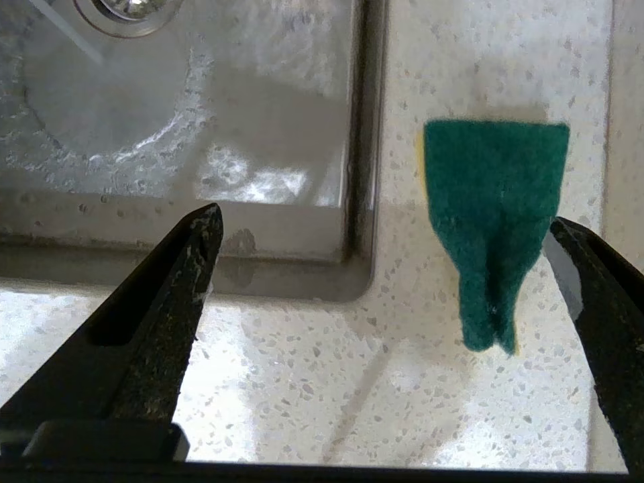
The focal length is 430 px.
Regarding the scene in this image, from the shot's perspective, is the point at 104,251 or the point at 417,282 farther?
the point at 104,251

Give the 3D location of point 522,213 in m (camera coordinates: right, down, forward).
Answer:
(0.081, -0.011, 0.170)

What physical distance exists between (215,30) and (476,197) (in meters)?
0.350

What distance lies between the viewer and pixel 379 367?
0.182m

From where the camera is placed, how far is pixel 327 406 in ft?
0.601

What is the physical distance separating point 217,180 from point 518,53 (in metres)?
0.298

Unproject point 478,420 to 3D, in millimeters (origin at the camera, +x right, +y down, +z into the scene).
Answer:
(66, 75, 177)

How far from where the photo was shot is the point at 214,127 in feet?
1.374

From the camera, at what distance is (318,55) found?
412mm

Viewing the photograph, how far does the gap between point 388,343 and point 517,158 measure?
0.307 ft

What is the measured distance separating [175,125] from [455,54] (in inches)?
12.21

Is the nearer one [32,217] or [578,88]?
[578,88]

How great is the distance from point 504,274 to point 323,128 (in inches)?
10.84

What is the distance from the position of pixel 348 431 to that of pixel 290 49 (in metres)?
0.354

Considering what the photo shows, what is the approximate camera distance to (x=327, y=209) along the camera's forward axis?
403mm

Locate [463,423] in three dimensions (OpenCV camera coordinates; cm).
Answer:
(5.9, 7.6, 17.8)

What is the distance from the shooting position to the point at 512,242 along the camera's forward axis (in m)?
0.170

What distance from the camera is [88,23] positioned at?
43.1 cm

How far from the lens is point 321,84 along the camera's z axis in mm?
410

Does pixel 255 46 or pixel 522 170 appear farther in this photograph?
pixel 255 46

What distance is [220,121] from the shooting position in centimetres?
41.8
